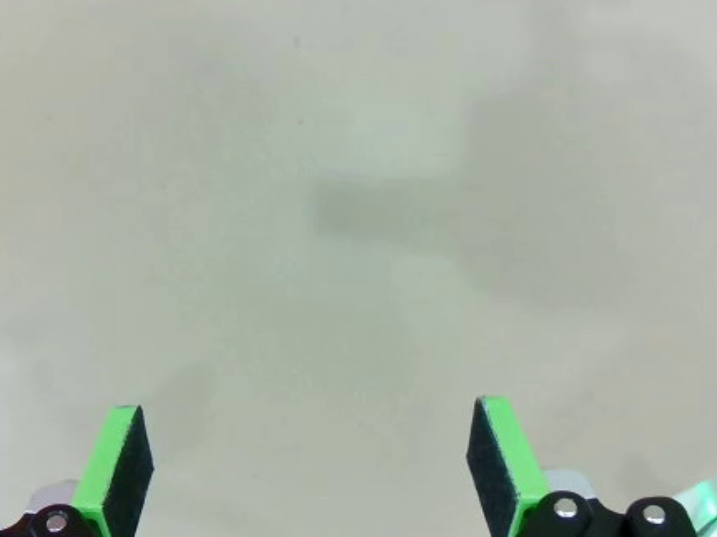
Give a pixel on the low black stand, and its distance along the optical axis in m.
I'd need a view that shows the low black stand, and this one doesn't.
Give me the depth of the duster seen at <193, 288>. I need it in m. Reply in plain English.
I don't see a duster.
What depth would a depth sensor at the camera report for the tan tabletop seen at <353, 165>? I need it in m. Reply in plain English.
Close to 0.30 m.
